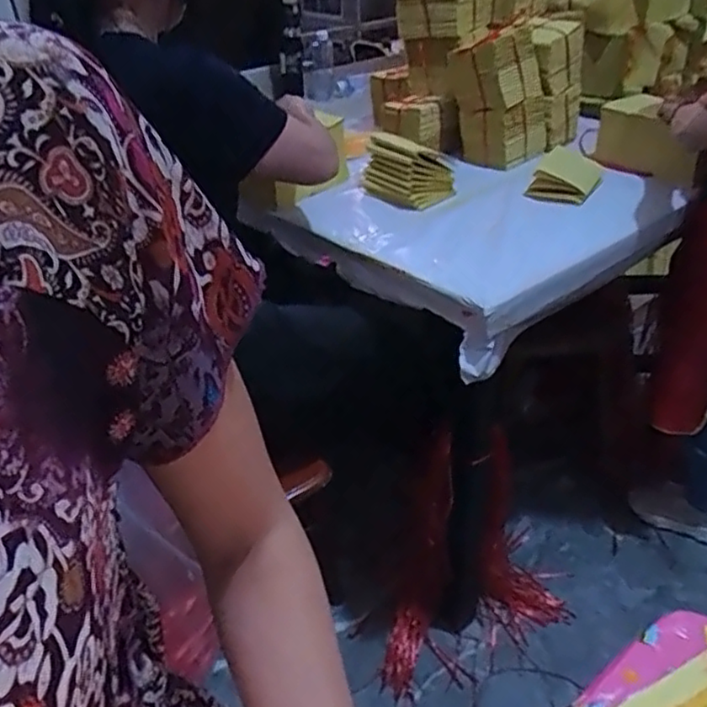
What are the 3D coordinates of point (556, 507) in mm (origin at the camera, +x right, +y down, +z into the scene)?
(552, 418, 1811)

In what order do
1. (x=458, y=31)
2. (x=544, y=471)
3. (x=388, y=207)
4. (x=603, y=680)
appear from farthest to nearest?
(x=544, y=471), (x=458, y=31), (x=388, y=207), (x=603, y=680)

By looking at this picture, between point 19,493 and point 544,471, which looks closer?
point 19,493

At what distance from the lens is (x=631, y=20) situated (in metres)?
1.839

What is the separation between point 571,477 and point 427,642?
63.1 centimetres

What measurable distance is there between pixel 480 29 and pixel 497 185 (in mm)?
442

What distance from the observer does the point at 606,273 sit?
3.729 ft

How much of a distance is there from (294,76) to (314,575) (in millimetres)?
1660

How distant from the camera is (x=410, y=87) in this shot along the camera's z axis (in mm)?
1700

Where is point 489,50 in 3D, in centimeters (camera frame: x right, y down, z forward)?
(29.7, -66.1, 145.5)

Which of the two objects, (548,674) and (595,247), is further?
(548,674)

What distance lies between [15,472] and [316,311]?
1093mm

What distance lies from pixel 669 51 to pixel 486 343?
172.4cm

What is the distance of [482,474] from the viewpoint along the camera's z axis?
1.223 meters

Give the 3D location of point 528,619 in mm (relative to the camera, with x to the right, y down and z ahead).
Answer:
(393, 596, 1492)

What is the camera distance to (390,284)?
114.5 cm

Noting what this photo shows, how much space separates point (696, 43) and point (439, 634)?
2060 mm

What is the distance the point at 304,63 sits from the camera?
1814 mm

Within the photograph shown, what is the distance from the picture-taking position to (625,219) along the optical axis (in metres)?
1.257

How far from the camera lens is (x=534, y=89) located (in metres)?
1.468

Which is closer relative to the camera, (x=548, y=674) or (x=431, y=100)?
(x=548, y=674)

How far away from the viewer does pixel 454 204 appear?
1379 mm

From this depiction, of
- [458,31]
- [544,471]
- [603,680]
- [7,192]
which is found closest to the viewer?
[7,192]
